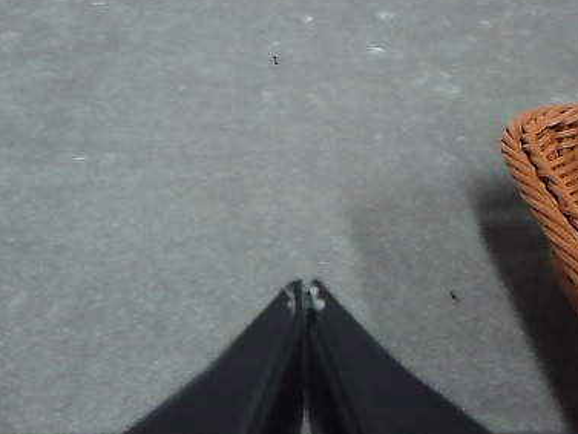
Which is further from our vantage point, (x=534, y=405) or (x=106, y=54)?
(x=106, y=54)

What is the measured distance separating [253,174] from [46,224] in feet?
0.360

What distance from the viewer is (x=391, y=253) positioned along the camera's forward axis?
328 millimetres

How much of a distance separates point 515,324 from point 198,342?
5.14 inches

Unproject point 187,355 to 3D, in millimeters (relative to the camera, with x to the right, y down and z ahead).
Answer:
(-40, 54, 282)

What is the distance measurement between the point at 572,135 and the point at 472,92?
0.527 ft

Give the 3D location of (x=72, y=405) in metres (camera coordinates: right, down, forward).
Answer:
(-0.079, 0.069, 0.265)

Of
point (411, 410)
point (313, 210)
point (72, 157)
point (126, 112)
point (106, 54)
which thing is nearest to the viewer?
point (411, 410)

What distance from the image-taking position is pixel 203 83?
477 mm

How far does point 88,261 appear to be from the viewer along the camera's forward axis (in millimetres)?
330

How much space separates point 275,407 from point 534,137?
22.3cm

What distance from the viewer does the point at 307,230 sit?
34.4cm

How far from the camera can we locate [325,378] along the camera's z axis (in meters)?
0.099

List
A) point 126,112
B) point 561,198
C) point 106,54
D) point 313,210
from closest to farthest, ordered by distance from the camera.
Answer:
point 561,198
point 313,210
point 126,112
point 106,54

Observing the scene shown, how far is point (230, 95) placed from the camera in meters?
0.461

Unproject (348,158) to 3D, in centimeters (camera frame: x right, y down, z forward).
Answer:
(3.4, -3.3, 39.5)

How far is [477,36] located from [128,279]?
0.349 m

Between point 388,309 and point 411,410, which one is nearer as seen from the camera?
point 411,410

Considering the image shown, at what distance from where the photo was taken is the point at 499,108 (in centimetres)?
43.9

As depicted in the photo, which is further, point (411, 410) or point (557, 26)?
point (557, 26)

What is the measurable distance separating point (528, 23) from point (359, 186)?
10.73 inches

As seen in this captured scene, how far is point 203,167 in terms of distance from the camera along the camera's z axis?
391 mm

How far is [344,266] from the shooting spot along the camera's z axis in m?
0.322
